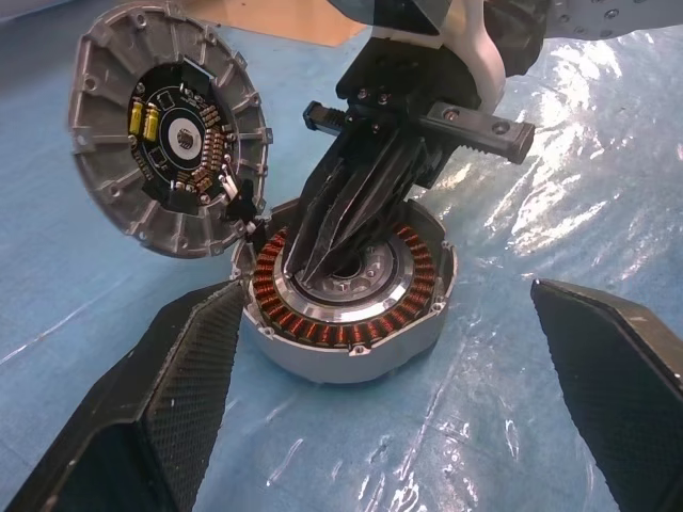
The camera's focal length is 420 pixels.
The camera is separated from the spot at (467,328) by 0.192 metres.
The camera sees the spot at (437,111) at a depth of 0.157 metres.
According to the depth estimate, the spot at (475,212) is 0.245 metres from the camera.
